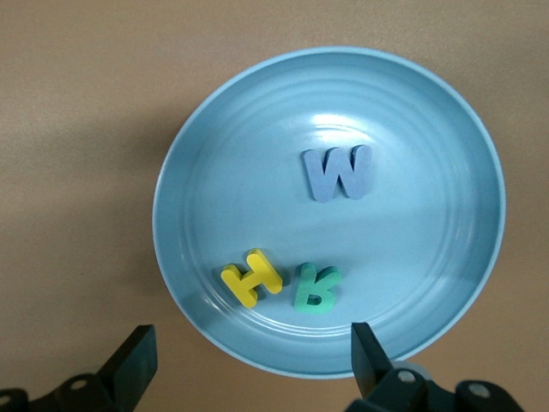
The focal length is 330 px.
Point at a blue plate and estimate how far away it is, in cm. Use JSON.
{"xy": [429, 103], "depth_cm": 17.5}
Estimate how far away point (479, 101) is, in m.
0.191
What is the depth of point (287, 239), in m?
0.209
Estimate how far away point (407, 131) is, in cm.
18.8
